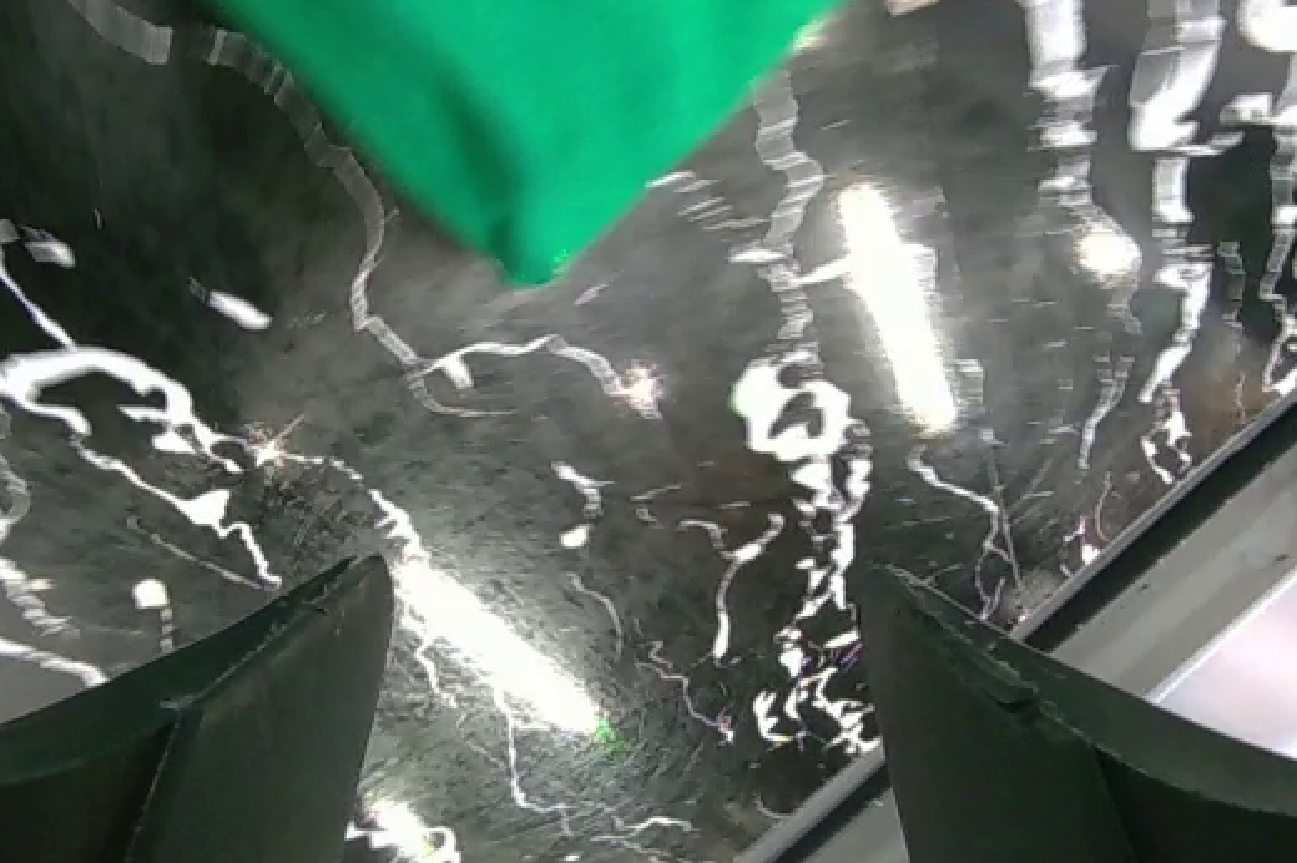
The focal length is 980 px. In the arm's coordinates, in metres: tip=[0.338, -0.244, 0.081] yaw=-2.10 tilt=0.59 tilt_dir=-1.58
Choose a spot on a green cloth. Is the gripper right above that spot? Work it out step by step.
Green cloth: at (530, 26)
Spot straight below the gripper: (472, 405)
Gap right in the picture: about 0.005 m
Gap up in the picture: about 0.074 m
Picture right, in the arm's axes = (cos(yaw), sin(yaw)) = (cos(-2.10), sin(-2.10)) = (-0.505, -0.863)
Picture up, in the arm's axes = (-sin(yaw), cos(yaw)) = (0.863, -0.505)
Move = gap right * picture right + gap up * picture up = 0.005 * (-0.505, -0.863) + 0.074 * (0.863, -0.505) = (0.061, -0.042) m
New position = tip + move = (0.338, -0.244) + (0.061, -0.042) = (0.399, -0.286) m
Length of the move = sqrt(0.061^2 + (-0.042)^2) = 0.074 m
Lined up (within 0.02 m)? 0.074 >= 0.02, so no
